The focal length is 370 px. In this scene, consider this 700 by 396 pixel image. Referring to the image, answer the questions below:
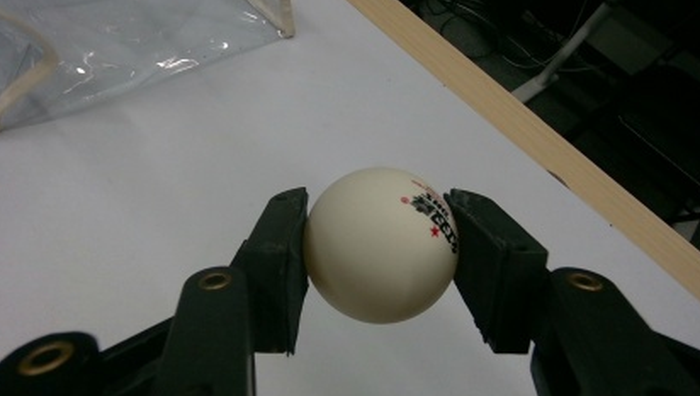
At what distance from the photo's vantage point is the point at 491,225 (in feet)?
0.264

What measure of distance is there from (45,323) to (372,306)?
0.198 meters

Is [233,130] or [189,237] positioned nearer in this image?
[189,237]

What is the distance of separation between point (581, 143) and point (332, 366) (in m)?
1.516

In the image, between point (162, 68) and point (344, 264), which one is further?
point (162, 68)

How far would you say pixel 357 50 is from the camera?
36.5 cm

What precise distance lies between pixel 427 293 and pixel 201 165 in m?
0.217

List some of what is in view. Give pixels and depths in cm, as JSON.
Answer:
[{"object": "white ball", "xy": [379, 247], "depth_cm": 7.9}]

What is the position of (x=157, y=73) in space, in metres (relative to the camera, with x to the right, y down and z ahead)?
(-0.152, -0.098, 0.289)

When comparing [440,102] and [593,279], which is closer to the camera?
[593,279]

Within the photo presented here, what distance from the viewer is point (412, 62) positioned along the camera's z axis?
37.6cm

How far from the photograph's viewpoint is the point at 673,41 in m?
1.144

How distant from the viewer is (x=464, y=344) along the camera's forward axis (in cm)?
23.9

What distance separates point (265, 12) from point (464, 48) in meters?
1.391

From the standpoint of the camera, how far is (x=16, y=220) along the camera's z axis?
0.210 metres

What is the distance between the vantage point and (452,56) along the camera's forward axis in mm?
436

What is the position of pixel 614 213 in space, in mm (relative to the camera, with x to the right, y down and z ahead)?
(265, 15, 370)

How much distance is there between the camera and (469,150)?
13.00 inches
